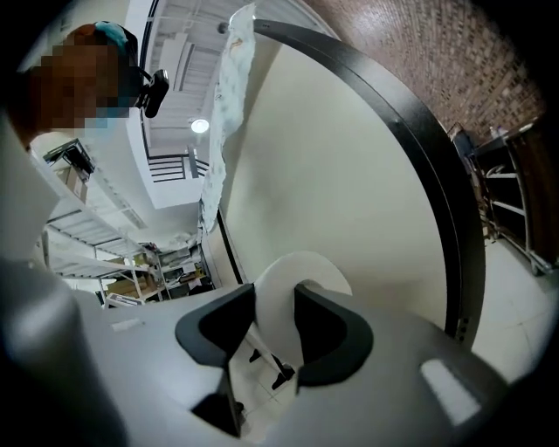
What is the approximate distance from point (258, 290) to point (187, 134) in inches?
196.45

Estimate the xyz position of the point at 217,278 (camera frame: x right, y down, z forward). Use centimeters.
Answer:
(-81.9, 78.0, 163.0)

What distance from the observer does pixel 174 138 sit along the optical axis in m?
3.025

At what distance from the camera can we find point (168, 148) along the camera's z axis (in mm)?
3019

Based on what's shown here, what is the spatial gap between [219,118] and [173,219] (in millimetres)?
3137

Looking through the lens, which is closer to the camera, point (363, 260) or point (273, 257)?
point (363, 260)

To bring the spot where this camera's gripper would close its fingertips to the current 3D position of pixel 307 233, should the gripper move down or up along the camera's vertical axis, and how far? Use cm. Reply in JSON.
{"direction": "up", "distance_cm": 3.5}

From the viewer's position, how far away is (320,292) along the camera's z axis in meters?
0.080

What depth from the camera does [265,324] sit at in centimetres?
8.2

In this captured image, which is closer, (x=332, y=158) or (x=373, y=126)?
(x=373, y=126)

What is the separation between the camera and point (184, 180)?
2449mm

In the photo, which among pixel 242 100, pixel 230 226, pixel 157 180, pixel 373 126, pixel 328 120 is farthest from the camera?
pixel 157 180

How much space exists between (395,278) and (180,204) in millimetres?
2973

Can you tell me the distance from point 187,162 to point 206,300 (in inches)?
149.09

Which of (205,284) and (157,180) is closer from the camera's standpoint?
(157,180)

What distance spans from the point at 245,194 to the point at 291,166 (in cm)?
22.2

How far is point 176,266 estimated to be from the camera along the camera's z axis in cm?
263.3

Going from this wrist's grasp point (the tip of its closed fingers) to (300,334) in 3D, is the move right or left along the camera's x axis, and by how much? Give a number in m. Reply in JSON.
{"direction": "right", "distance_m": 0.024}

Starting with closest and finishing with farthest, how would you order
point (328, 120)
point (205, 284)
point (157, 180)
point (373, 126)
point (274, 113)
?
point (373, 126) < point (328, 120) < point (274, 113) < point (157, 180) < point (205, 284)

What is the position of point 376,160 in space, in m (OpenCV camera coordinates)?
(0.086, -0.054, 0.094)

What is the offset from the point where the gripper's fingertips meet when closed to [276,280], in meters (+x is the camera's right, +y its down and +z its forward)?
(0.006, -0.007, -0.009)

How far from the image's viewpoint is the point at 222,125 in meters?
0.298

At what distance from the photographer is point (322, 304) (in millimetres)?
66

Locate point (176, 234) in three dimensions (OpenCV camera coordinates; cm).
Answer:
(-254.9, 31.8, 285.0)

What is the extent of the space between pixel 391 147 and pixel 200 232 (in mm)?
2203

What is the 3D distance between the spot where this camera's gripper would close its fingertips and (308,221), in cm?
11.1

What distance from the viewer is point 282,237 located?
0.263 meters
